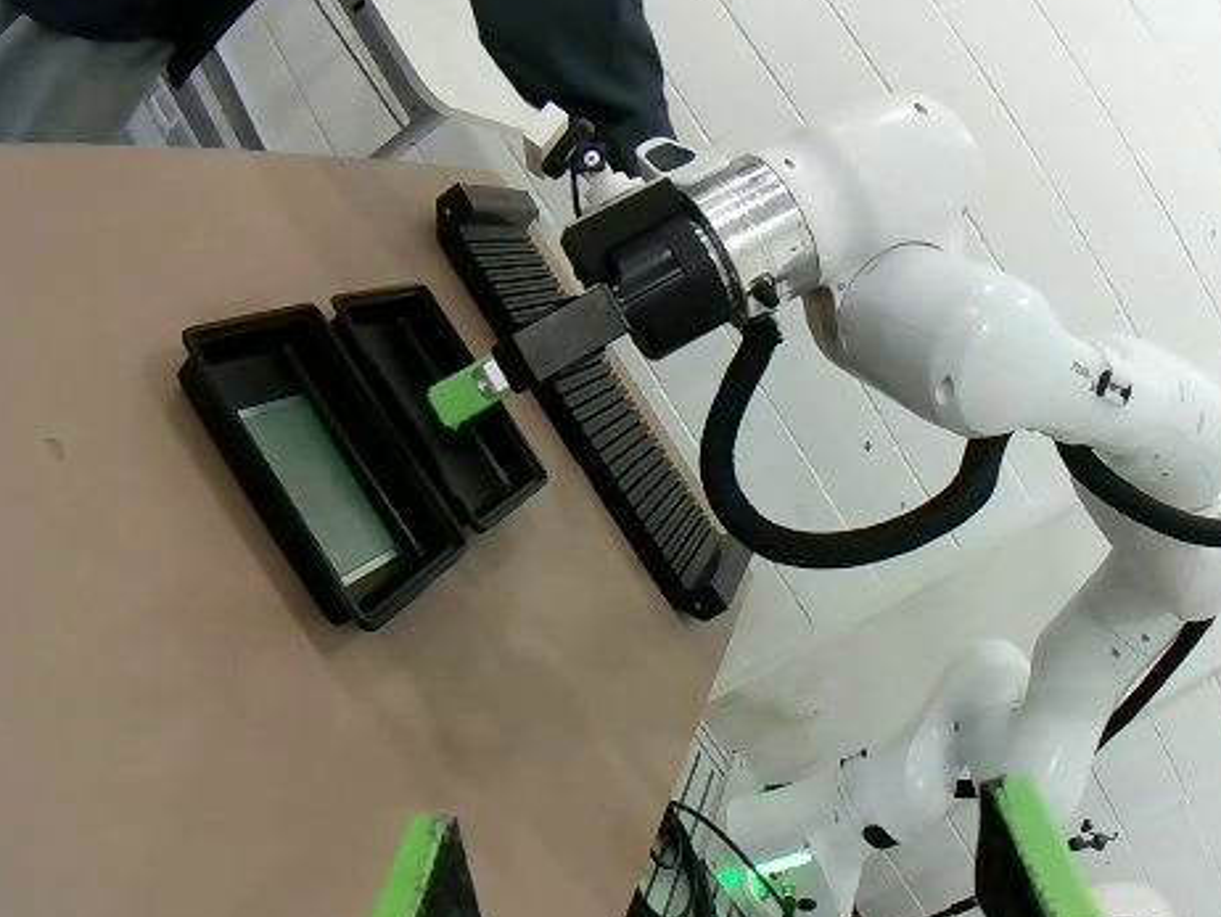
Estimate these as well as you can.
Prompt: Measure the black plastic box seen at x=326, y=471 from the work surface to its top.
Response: About 0.026 metres.

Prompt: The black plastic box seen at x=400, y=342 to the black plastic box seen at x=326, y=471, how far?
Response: About 0.185 metres.

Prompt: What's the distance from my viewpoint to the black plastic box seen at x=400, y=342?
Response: About 0.680 metres.

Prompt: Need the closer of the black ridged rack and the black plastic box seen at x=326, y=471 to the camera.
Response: The black plastic box.

